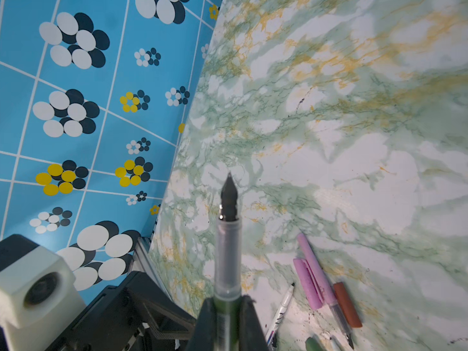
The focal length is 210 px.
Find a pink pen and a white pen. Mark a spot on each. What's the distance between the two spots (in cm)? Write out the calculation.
Pink pen: pixel (313, 279), depth: about 26.5 cm
White pen: pixel (277, 320), depth: about 29.3 cm
Offset across the image: about 7.5 cm
Depth offset = 29.3 - 26.5 = 2.8 cm
Total distance = sqrt(offset across the image^2 + depth offset^2) = sqrt(7.5^2 + 2.8^2) = 8.0 cm
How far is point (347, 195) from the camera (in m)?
0.254
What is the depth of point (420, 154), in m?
0.210
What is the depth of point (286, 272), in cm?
29.8
